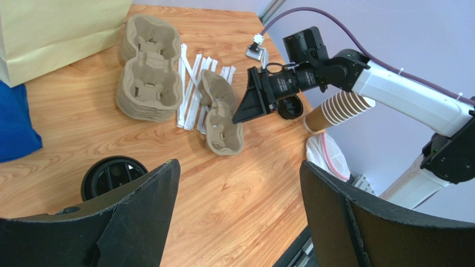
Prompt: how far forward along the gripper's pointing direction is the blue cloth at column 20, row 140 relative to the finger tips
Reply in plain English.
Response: In the gripper's forward direction, the gap from the tips to the blue cloth at column 20, row 140 measures 0.127 m.

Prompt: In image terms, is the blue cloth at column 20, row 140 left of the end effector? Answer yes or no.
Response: yes

